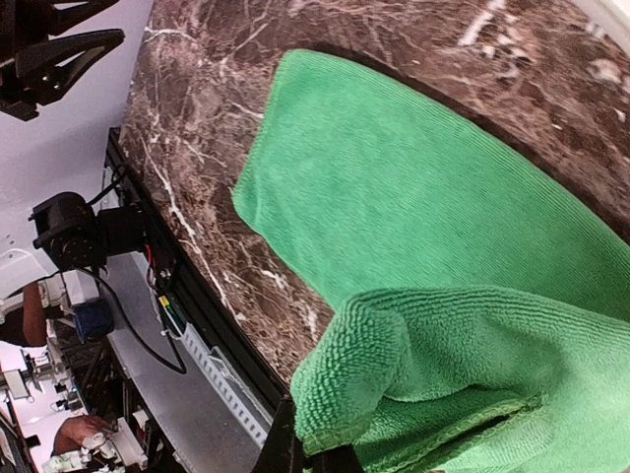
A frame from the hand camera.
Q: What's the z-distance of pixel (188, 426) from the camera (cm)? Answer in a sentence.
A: Seen from the camera, pixel (188, 426) lies at a depth of 48.8 centimeters.
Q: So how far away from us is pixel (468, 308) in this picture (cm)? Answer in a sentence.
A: From the viewpoint of this photo, pixel (468, 308) is 10.1 centimeters away.
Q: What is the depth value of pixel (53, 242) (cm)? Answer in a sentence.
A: Pixel (53, 242) appears at a camera distance of 30.1 centimeters.
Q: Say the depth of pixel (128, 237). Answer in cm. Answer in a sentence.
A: Along the camera's viewing axis, pixel (128, 237) is 39.0 centimeters out.
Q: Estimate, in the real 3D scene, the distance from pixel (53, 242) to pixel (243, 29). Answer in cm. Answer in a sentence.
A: A string stretched from pixel (53, 242) to pixel (243, 29) would measure 29.6 centimeters.
